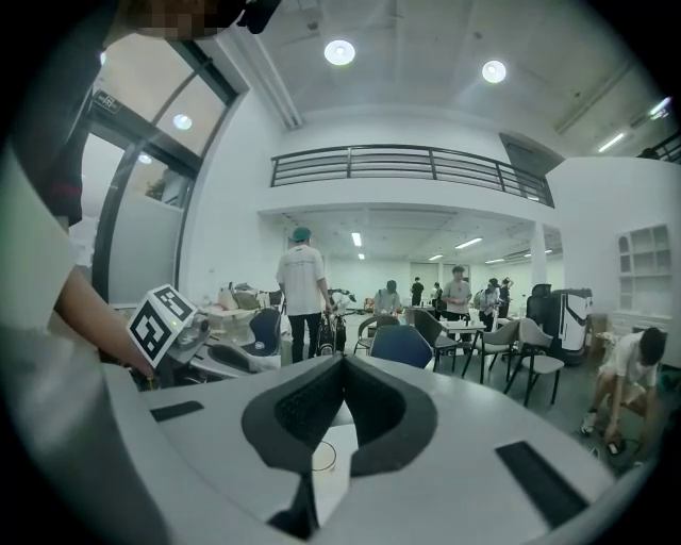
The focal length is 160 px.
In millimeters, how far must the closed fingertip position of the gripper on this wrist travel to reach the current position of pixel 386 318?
2325

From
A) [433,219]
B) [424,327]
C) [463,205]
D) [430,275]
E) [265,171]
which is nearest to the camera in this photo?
[424,327]

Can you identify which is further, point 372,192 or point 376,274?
point 376,274

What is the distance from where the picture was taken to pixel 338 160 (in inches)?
115.66

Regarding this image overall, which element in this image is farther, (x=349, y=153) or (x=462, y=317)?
(x=349, y=153)

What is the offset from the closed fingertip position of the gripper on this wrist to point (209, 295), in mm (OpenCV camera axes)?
(-2038, 282, 1936)

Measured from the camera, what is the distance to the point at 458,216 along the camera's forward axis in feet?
10.394

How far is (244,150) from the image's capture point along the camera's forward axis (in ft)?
7.691

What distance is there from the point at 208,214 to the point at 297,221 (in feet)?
8.250

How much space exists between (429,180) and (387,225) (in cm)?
180.5

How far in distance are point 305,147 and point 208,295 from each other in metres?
3.686

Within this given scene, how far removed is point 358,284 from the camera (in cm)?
625.7

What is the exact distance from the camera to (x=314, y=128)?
3.215 m

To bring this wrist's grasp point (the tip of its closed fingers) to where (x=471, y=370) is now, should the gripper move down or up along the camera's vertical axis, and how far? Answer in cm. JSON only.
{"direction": "down", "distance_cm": 134.7}

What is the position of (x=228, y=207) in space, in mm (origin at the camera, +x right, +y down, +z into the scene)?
(-1943, -1131, 2286)

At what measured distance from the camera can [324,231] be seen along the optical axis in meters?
4.966

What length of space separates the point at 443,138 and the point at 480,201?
189.4 centimetres

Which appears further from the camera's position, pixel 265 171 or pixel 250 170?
pixel 265 171

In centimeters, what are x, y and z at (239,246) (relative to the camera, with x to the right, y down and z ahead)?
(-189.3, -50.1, 265.7)

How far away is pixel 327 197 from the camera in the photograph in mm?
2712

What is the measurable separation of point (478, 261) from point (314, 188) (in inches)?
296.04

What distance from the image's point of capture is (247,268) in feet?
9.493

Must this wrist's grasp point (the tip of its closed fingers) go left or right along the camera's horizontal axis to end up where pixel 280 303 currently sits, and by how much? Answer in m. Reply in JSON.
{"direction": "left", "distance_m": 1.096}

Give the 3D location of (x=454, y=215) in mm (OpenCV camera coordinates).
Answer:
(2593, -1342, 3166)

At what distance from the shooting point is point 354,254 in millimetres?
6154

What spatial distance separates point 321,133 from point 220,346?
15.070ft

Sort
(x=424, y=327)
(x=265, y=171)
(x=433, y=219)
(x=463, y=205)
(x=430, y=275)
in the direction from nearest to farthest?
(x=424, y=327) < (x=463, y=205) < (x=265, y=171) < (x=433, y=219) < (x=430, y=275)
